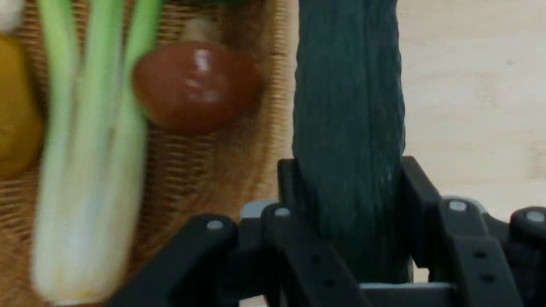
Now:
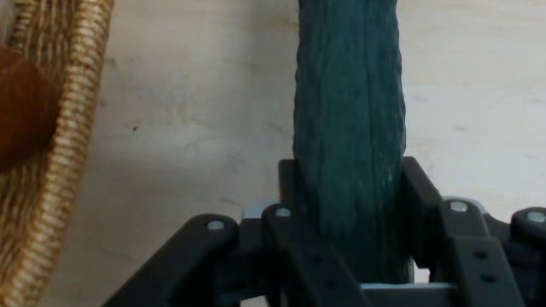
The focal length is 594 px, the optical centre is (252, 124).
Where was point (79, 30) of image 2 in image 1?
[275, 36]
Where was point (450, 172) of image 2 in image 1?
[507, 95]
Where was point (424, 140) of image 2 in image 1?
[486, 76]
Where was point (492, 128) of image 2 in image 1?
[533, 62]
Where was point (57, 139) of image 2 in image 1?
[275, 96]
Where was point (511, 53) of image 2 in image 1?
[541, 10]
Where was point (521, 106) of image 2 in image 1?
out of view
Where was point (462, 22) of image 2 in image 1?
out of view
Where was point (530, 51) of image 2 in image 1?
out of view
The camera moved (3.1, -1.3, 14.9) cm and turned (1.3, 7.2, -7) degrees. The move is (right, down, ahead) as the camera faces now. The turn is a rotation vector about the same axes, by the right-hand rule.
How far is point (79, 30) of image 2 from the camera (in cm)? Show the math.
In image 1: (275, 36)
Lens distortion: small
Without the rotation = (275, 36) rotated by (-1.3, -7.2, 7) degrees = (210, 48)
Disparity in x = 210 - 79 = 131 px
Pixels from centre = 210 - 252 = -42 px
Depth = (focal length · move right - pixels from centre · move ahead) / disparity = (594 · 3.1 - (-42) · 14.9) / 131 = (1841.4 - (-625.8)) / 131 = 2467.2 / 131 = 18.8 cm
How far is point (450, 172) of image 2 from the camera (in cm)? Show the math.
In image 1: (507, 95)
Lens distortion: small
Without the rotation = (507, 95) rotated by (-1.3, -7.2, 7) degrees = (424, 135)
Disparity in y = 135 - 172 = -37 px
Pixels from centre = 135 - 124 = 11 px
Depth = (focal length · move down - pixels from centre · move ahead) / disparity = (594 · (-1.3) - 11 · 14.9) / (-37) = (-772.2 - 163.9) / (-37) = -936.1 / (-37) = 25.3 cm
